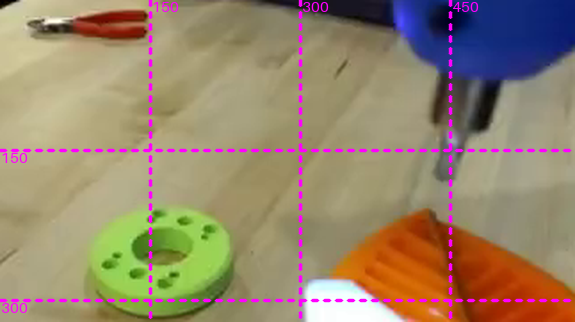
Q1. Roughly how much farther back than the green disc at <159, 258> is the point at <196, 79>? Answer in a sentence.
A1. How much farther the point at <196, 79> is than the green disc at <159, 258> from the camera: 24.0cm.

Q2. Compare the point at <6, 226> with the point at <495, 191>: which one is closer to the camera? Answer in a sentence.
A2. Checking the point at <6, 226> against the point at <495, 191>, the one with less depth is the point at <6, 226>.

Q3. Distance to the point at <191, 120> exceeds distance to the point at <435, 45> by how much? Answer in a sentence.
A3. Taking the point at <435, 45> as the reference, the point at <191, 120> is farther away by 48.0cm.

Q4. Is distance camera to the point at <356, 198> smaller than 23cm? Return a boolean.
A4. False

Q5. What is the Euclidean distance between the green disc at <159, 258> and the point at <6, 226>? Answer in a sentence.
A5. Going straight from the green disc at <159, 258> to the point at <6, 226> covers 11.6cm.

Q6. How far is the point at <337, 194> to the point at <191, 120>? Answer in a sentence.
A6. The distance from the point at <337, 194> to the point at <191, 120> is 16.4cm.

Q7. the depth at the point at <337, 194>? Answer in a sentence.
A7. Looking through the camera, the point at <337, 194> is about 50.1cm away.

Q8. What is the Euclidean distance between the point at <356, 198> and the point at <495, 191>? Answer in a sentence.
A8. In the real scene, the point at <356, 198> and the point at <495, 191> are separated by 11.4cm, point to point.

